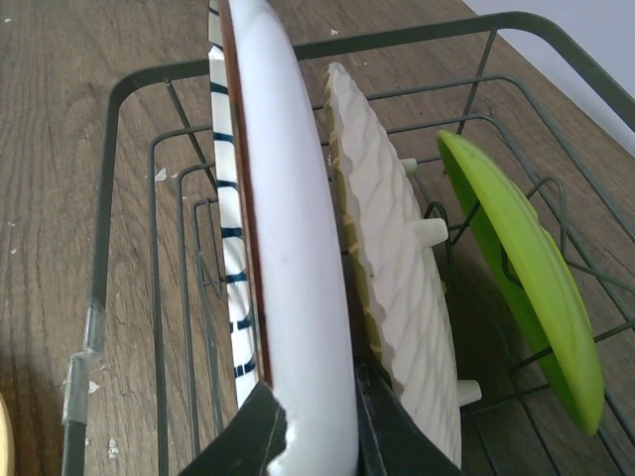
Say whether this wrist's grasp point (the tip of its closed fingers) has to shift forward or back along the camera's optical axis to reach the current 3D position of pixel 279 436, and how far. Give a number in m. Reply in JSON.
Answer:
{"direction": "back", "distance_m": 0.031}

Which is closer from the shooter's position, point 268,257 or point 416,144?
point 268,257

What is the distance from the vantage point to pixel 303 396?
66 mm

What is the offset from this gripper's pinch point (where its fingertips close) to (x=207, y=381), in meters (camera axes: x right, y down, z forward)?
(-0.066, 0.052, 0.137)

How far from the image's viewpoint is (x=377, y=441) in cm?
6.3

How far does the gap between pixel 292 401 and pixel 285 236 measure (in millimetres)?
28

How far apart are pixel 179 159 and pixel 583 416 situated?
0.310 meters

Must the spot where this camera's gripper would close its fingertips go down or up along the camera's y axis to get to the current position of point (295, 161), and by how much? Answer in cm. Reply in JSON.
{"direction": "up", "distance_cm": 4.9}

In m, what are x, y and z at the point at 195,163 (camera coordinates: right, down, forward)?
(-0.100, -0.062, 0.322)

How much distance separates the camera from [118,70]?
15.20 inches

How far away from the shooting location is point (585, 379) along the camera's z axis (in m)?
0.131

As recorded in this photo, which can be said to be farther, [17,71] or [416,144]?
[17,71]

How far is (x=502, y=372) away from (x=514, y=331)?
28mm

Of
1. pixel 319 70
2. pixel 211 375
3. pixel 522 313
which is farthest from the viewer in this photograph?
pixel 319 70

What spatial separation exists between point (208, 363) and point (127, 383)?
0.161 ft

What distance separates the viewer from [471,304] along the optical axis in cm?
25.2

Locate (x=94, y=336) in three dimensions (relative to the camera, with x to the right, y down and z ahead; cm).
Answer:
(-8.0, 3.6, 13.9)

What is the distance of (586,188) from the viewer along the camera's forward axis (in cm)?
30.4

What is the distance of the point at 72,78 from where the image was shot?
38.0 centimetres

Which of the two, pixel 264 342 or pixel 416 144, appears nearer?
pixel 264 342

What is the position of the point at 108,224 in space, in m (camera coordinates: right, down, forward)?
(-0.087, -0.006, 0.162)

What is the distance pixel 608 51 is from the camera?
0.314 m

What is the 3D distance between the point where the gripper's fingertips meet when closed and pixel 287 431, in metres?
0.032

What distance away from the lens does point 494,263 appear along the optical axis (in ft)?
0.745

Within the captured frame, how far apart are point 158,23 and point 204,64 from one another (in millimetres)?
295

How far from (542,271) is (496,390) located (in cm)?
13.1

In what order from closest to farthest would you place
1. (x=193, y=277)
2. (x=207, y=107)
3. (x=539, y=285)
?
(x=539, y=285) → (x=193, y=277) → (x=207, y=107)
